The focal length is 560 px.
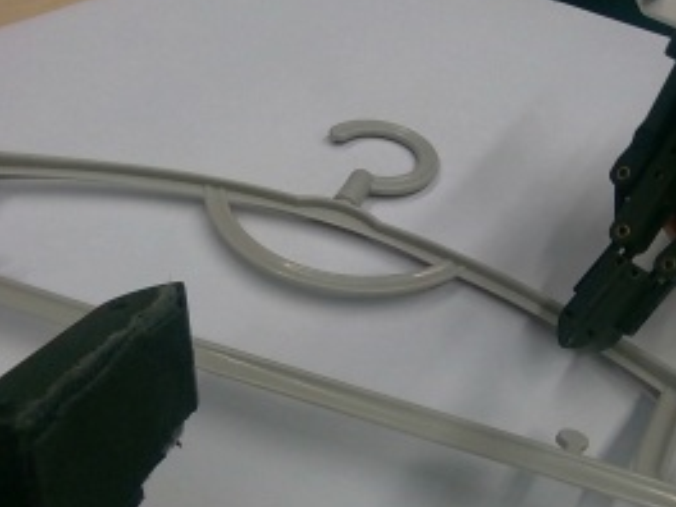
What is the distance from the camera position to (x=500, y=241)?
0.27 metres

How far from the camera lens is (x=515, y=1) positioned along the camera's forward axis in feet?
1.51

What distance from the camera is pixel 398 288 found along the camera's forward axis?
241 mm

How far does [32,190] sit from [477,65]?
0.28m

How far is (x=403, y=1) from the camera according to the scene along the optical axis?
0.45 m

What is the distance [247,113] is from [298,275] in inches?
5.13

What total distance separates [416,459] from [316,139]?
0.628ft

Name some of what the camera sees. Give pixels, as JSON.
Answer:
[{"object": "hanger", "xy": [321, 249]}]

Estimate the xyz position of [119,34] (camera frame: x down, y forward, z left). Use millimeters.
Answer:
(-143, 390, 141)

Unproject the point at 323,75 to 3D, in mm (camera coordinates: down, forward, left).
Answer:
(-115, 367, 8)

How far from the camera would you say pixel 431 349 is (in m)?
0.22

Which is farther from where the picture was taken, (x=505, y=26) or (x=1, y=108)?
(x=505, y=26)

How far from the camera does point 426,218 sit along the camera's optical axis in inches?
10.86

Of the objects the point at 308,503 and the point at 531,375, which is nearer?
the point at 308,503

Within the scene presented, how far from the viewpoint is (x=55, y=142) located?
30.9 centimetres

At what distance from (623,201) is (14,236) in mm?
255

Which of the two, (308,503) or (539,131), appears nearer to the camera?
(308,503)

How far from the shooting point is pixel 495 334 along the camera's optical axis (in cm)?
22.8
